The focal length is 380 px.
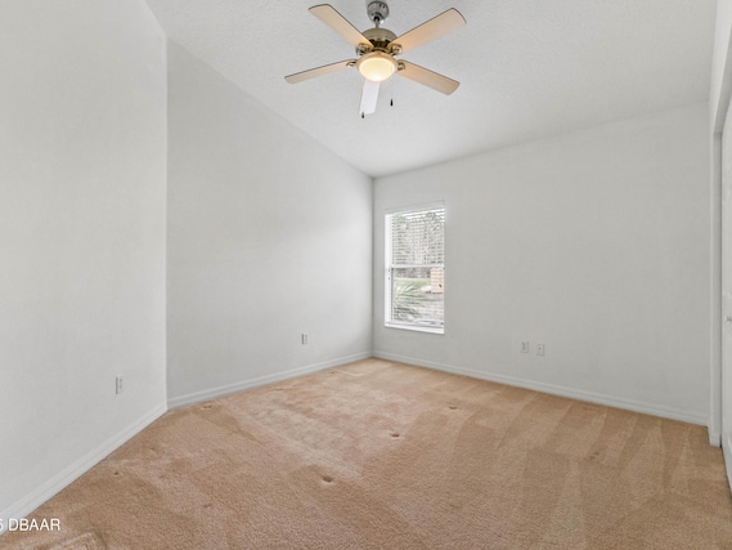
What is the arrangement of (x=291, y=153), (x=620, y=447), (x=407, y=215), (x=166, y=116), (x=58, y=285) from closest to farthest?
(x=58, y=285), (x=620, y=447), (x=166, y=116), (x=291, y=153), (x=407, y=215)

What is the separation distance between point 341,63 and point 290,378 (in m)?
3.00

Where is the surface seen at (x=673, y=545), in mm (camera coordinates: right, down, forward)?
(1292, 1135, 1594)

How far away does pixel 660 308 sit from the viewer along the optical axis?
298 cm

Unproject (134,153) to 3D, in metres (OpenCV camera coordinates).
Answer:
(-1.62, -0.84, 2.67)

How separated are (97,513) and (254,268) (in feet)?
7.45

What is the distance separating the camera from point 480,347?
4.05m

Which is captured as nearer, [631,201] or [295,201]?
[631,201]

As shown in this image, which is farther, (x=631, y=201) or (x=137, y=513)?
(x=631, y=201)

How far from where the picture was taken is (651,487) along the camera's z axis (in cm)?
200

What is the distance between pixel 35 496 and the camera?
1.84 meters

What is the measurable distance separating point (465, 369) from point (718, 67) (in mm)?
3125

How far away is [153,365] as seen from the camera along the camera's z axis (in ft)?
9.62

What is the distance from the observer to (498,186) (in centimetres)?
389

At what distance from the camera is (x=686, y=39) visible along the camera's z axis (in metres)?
2.25

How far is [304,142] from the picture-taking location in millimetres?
4199

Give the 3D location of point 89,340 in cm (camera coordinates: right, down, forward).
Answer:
(-162, 38, 224)

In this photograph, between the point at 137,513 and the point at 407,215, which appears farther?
the point at 407,215

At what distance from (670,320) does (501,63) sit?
91.8 inches

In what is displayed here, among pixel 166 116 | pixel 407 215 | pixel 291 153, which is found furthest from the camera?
pixel 407 215

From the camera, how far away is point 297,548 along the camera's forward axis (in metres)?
1.58

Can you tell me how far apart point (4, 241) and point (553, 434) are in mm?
3311

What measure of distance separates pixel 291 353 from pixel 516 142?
3.13 m
